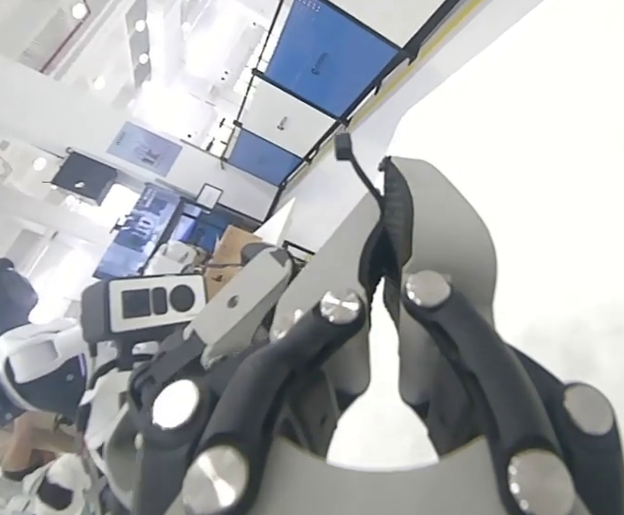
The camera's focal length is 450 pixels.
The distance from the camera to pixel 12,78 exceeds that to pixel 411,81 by 172 cm.
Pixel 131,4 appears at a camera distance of 576 cm.
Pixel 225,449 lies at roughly 7 cm from the camera.
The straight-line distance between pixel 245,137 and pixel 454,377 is 475 cm.
